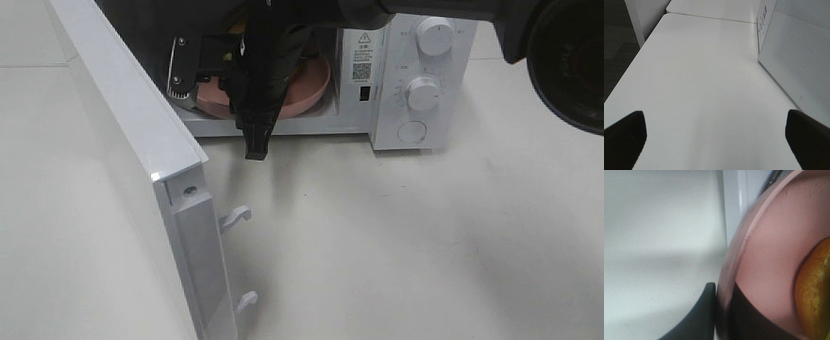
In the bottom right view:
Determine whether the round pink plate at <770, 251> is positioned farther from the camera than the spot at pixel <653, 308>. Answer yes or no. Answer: no
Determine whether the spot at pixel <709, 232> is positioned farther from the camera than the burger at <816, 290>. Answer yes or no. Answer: yes
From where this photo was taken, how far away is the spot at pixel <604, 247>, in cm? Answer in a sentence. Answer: The distance between the lens and the spot at pixel <604, 247> is 14.9 centimeters.
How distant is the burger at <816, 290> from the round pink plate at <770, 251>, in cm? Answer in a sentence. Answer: The distance of the round pink plate at <770, 251> from the burger at <816, 290> is about 4.6 centimeters.
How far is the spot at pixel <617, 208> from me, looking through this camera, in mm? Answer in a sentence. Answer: From the viewpoint of this photo, the spot at pixel <617, 208> is 150 millimeters away.
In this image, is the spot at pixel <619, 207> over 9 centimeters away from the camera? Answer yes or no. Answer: yes
